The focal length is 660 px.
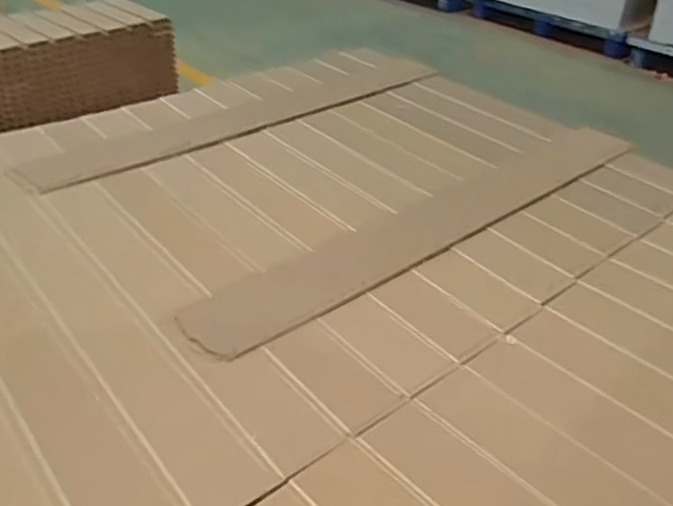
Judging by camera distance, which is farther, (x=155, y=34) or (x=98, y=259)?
(x=155, y=34)

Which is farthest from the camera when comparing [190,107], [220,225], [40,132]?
[190,107]

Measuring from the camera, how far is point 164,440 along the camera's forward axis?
0.31 metres

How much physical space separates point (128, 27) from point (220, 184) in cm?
73.2

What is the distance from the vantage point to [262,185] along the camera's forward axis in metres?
0.51

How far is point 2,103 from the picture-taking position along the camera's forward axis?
1.01m

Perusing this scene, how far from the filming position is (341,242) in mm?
448

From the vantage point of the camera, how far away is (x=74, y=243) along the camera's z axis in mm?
431

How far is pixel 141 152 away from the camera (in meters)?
0.55

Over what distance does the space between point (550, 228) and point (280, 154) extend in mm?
226

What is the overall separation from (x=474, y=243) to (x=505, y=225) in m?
0.04

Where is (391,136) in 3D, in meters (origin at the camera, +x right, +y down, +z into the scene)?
(0.050, -0.105, 0.592)

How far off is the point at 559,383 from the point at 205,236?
0.803 feet

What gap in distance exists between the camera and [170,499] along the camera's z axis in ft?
0.92

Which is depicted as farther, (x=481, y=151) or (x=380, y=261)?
(x=481, y=151)

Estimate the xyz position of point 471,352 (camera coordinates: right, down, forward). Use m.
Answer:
(0.076, 0.056, 0.368)

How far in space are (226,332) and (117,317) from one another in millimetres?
64

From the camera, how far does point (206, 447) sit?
30.3 centimetres

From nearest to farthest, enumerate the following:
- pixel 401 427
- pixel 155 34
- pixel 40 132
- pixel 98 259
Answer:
pixel 401 427
pixel 98 259
pixel 40 132
pixel 155 34

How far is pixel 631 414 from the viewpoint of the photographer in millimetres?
334

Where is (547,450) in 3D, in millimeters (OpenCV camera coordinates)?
(102, 95, 317)

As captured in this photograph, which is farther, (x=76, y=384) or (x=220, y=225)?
(x=220, y=225)

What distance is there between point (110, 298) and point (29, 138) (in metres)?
0.25
